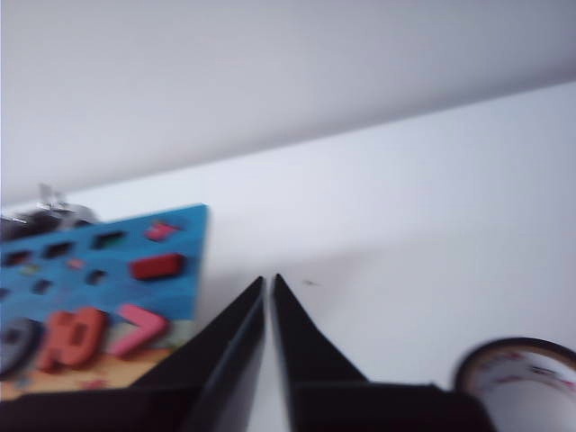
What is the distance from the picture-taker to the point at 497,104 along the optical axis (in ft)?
1.584

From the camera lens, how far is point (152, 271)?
0.870ft

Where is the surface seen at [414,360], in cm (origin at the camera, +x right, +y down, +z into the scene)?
(6.5, 7.8, 22.0)

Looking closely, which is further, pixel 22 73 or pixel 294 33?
pixel 22 73

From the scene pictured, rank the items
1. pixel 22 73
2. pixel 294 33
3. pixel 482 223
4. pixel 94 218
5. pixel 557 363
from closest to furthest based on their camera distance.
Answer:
1. pixel 557 363
2. pixel 482 223
3. pixel 94 218
4. pixel 294 33
5. pixel 22 73

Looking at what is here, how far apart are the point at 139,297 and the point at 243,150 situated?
1.168 ft

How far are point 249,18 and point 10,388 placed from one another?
1.434 feet

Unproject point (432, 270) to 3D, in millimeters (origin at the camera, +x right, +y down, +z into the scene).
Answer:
(93, 37, 274)

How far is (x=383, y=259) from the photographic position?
29.7cm

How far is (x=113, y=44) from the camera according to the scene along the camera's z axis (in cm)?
52.4

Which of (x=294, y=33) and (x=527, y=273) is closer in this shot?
(x=527, y=273)

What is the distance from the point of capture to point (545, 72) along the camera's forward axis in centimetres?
49.6

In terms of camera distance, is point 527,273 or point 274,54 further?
point 274,54

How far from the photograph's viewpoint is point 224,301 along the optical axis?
0.307m

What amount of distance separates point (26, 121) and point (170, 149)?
0.212m

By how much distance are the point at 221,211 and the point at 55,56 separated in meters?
0.329

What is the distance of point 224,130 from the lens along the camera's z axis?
1.881 ft

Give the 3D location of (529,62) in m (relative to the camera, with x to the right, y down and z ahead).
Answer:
(0.283, -0.182, 0.492)

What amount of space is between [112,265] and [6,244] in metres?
0.127

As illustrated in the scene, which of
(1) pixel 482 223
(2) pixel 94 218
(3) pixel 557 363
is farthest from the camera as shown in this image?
(2) pixel 94 218

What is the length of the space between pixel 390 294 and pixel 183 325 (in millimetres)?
131

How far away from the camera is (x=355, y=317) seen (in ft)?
0.846

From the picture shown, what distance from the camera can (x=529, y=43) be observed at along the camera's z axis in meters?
0.482
